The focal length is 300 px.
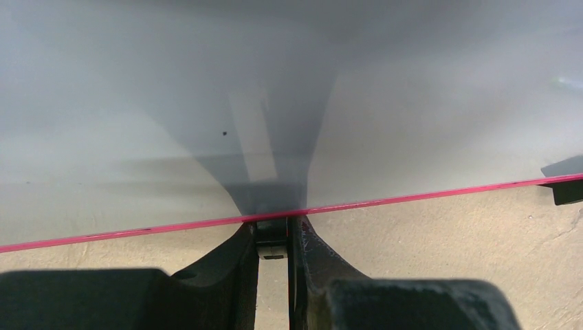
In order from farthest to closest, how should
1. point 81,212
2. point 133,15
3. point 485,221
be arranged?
1. point 485,221
2. point 81,212
3. point 133,15

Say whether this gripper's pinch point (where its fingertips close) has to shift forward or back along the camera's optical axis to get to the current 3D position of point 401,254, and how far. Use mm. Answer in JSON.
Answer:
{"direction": "forward", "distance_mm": 22}

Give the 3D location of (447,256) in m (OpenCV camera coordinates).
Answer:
(0.090, 0.053, 0.175)

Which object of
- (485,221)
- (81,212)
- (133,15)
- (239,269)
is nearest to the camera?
(239,269)

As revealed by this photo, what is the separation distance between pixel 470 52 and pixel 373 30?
1.82 inches

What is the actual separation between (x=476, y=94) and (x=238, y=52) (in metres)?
0.11

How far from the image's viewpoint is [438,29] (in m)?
0.13

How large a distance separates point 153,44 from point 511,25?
15.7 centimetres

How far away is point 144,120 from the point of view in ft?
0.42

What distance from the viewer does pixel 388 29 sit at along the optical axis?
128mm

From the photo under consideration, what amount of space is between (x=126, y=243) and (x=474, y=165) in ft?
0.58

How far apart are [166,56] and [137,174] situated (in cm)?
5.4

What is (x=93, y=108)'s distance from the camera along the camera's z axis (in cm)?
12.3

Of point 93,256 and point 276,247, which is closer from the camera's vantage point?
point 276,247

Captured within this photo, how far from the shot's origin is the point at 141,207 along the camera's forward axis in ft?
0.46

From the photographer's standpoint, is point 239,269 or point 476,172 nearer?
point 239,269

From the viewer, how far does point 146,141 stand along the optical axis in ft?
0.42

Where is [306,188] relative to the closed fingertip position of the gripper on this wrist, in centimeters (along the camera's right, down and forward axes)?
(1.3, -1.5, -0.7)

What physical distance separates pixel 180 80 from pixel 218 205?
2.31 inches

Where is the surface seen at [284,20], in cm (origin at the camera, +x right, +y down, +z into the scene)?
(-0.5, -6.1, 12.3)

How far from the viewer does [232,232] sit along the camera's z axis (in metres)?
0.15

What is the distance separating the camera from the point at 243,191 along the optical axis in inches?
5.49

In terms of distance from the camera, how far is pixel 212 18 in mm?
120

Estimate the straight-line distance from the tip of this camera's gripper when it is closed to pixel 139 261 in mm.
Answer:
76

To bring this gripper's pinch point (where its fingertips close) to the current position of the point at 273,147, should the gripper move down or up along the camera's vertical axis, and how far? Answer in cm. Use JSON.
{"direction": "up", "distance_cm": 3.4}

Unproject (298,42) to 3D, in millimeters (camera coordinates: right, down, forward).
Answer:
(1, -54, 126)
